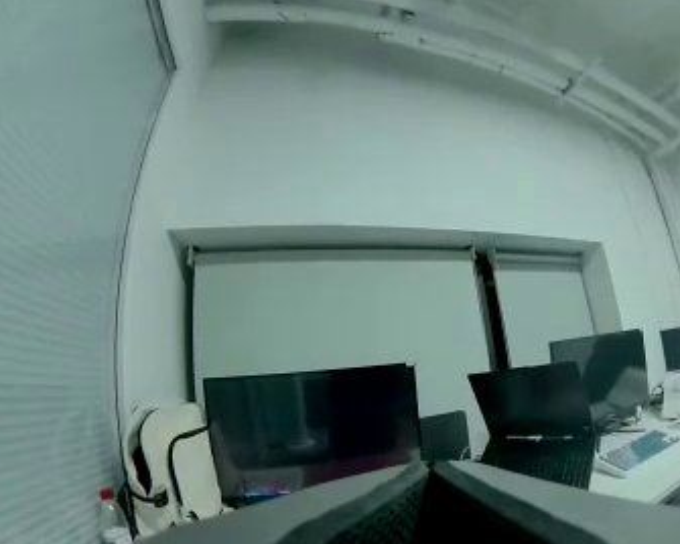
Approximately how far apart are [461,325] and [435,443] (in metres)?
0.58

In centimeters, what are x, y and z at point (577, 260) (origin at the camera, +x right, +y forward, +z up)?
(147.2, 156.5, 11.3)

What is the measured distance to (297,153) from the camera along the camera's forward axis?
136.0 centimetres

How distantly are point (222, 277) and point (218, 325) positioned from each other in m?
0.20

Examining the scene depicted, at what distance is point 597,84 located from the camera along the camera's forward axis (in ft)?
4.75

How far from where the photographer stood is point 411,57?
1.71 metres

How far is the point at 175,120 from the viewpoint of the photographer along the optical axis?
119.0 cm

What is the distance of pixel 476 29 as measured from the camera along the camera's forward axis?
128.1cm

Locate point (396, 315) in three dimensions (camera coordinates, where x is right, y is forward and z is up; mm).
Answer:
(243, 1312, -189)

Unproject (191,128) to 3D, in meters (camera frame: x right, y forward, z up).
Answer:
(-0.686, 1.357, 0.646)

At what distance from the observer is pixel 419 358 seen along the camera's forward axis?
4.127 feet

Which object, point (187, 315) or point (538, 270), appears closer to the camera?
point (187, 315)

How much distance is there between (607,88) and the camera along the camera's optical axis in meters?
1.46

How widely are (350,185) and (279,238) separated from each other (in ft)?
1.22

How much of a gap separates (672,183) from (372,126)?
108.02 inches

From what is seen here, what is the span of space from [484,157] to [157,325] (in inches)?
65.47

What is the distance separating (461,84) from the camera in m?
1.68

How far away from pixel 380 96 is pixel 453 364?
55.83 inches

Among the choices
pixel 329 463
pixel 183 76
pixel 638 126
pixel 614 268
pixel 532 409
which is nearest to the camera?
pixel 532 409

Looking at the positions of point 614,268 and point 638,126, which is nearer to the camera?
point 614,268

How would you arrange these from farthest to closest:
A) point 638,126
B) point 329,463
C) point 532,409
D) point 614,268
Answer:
1. point 638,126
2. point 614,268
3. point 329,463
4. point 532,409

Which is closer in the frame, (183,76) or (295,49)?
(183,76)

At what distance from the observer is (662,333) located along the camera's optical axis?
96.7cm
